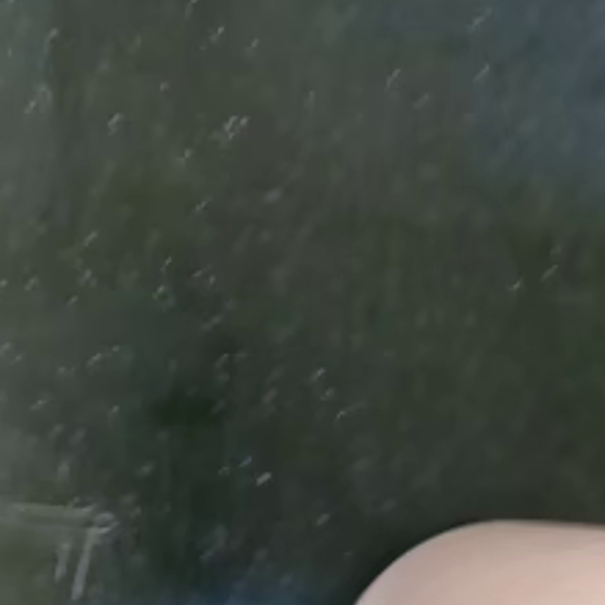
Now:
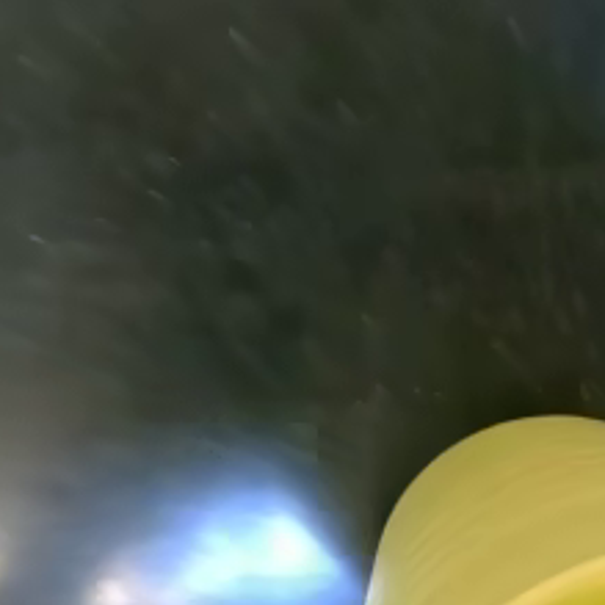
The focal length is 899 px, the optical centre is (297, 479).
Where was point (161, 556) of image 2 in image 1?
out of view
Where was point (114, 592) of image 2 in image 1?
out of view
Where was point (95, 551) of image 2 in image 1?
out of view
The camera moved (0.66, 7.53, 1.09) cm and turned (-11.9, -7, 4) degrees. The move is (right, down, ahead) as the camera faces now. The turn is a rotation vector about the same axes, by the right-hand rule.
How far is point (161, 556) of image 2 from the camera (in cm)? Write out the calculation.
Same point in image 1: out of view, so can't triangulate
Depth ≈ 16.1 cm
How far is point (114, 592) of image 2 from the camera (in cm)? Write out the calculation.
Same point in image 1: out of view, so can't triangulate
Depth ≈ 16.2 cm
